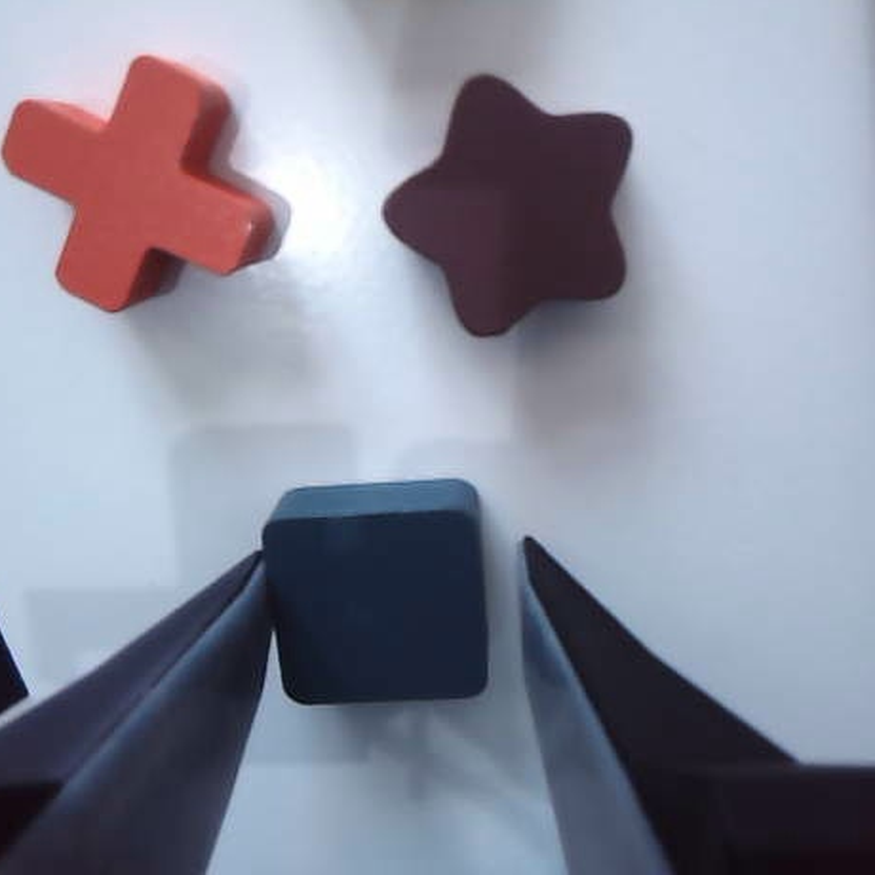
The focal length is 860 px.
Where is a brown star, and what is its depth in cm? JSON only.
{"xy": [514, 198], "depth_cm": 11.8}
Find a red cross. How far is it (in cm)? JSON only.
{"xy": [139, 175], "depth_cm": 12.0}
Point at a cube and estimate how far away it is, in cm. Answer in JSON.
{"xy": [379, 592], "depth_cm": 13.4}
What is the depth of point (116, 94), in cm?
12.9
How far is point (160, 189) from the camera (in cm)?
12.0
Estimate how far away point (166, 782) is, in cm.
7.7
